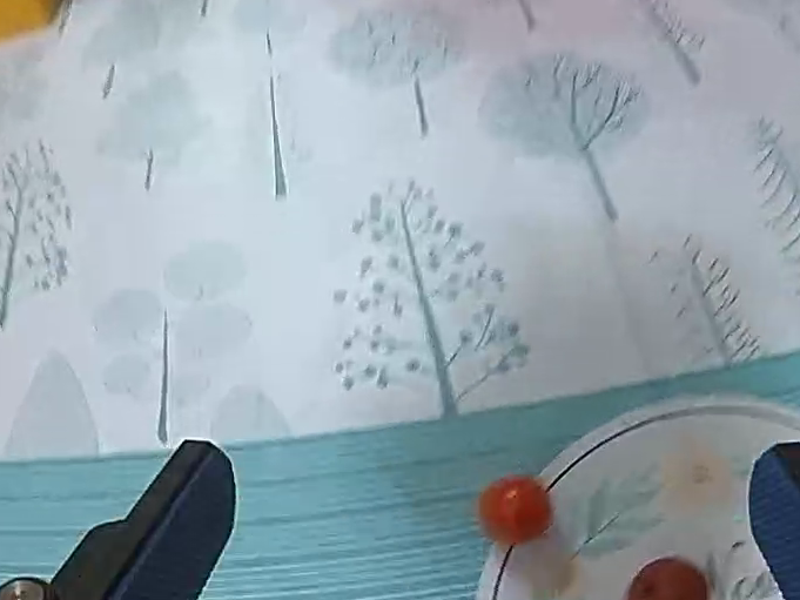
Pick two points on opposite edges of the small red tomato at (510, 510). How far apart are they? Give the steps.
Real size ≈ 2.6 cm
Edges: (479, 518), (549, 501)
Size in pixels = √((549 − 479)² + (518 − 501)²) = 72 px
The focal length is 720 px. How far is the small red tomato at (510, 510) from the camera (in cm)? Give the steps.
Depth = focal length × real size ÷ size in pixels = 720 × 2.6 ÷ 72 = 26.0 cm
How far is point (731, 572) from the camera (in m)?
0.257
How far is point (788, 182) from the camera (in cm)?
37.2
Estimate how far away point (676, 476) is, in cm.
28.1
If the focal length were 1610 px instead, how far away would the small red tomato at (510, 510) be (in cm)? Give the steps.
Depth = focal length × real size ÷ size in pixels = 1610 × 2.6 ÷ 72 = 58.1 cm
